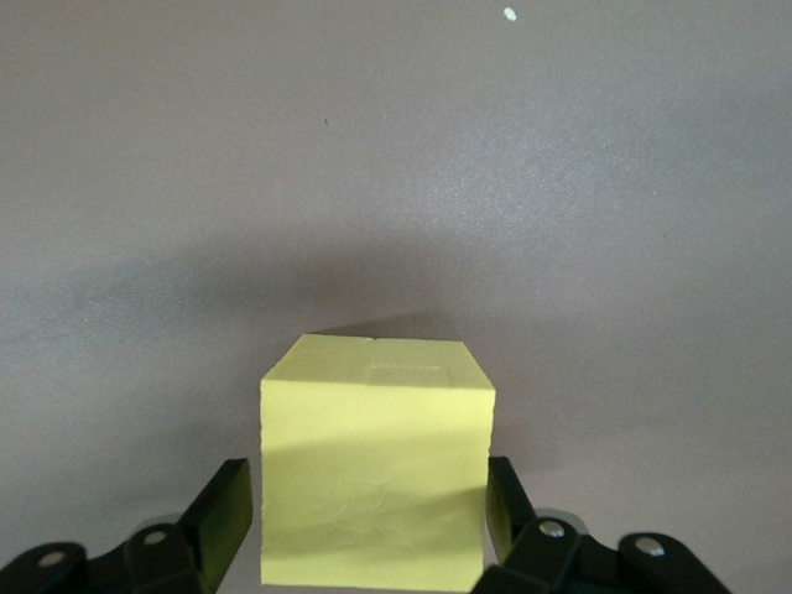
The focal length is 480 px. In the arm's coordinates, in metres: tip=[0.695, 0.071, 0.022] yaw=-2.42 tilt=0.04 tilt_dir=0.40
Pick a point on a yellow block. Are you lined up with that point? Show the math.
Yellow block: at (375, 464)
Going straight down, the gripper lands at: (367, 473)
Gap right in the image ≈ 0.005 m
Gap up in the image ≈ 0.019 m
Image right, in the arm's axes = (cos(yaw), sin(yaw)) = (cos(-2.42), sin(-2.42)) = (-0.751, -0.661)
Image up, in the arm's axes = (-sin(yaw), cos(yaw)) = (0.661, -0.751)
Move = gap right * image right + gap up * image up = 0.005 * (-0.751, -0.661) + 0.019 * (0.661, -0.751) = (0.009, -0.018) m
New position = tip + move = (0.695, 0.071) + (0.009, -0.018) = (0.704, 0.053) m
Length of the move = sqrt(0.009^2 + (-0.018)^2) = 0.02012 m
Lined up (within 0.02 m)? 0.02012 >= 0.02, so no
